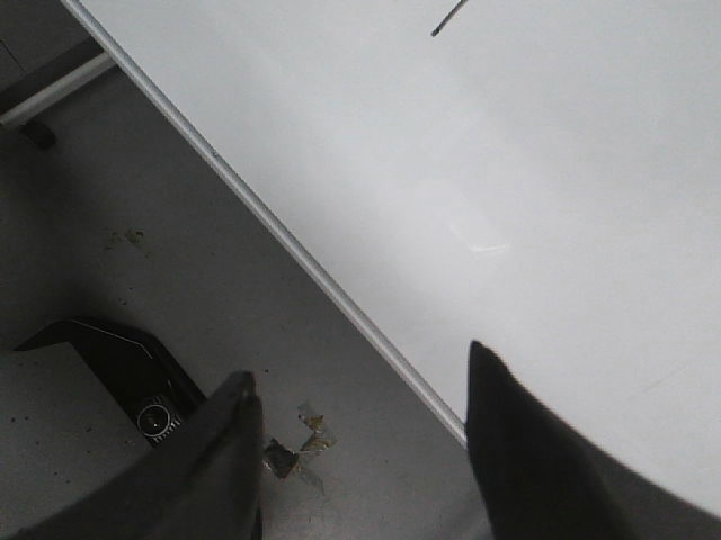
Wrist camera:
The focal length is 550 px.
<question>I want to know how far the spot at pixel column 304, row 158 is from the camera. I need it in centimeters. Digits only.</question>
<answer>41.3</answer>
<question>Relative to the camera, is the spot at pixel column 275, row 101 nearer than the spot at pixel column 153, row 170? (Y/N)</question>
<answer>Y</answer>
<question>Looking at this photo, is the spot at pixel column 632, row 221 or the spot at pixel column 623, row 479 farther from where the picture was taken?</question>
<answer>spot at pixel column 632, row 221</answer>
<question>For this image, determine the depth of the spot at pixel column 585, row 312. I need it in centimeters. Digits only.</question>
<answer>33.4</answer>
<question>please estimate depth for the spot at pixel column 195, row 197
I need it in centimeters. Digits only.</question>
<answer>99.3</answer>
